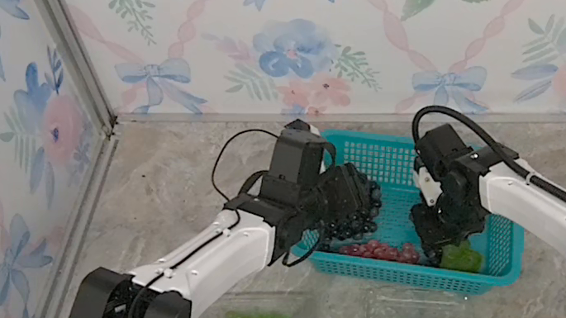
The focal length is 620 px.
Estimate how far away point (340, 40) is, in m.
1.125
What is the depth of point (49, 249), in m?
1.067
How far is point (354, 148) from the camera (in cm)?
107.5
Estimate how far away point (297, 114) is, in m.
1.253
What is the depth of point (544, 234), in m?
0.681
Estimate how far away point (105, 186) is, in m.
1.132
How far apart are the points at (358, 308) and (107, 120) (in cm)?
65.9
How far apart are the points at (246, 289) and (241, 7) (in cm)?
48.5
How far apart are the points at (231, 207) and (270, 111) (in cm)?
60.9
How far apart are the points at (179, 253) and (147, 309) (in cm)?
9.3
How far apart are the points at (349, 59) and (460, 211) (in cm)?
43.9
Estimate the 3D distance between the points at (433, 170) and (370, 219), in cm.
22.2
